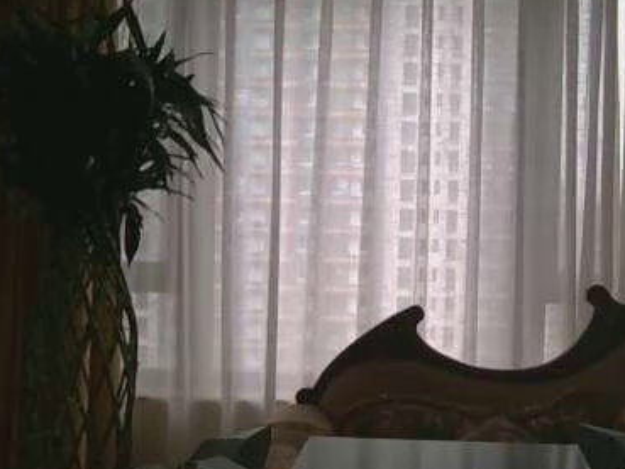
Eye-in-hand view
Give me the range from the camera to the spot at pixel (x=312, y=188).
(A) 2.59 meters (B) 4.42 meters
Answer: A
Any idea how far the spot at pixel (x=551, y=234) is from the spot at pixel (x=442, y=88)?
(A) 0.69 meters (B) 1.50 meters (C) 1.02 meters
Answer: A
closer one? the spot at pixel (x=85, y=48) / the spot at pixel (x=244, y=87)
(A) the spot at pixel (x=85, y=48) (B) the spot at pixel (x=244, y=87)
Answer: A
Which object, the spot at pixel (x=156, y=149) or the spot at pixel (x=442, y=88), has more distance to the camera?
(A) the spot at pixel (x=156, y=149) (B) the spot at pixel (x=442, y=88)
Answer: B
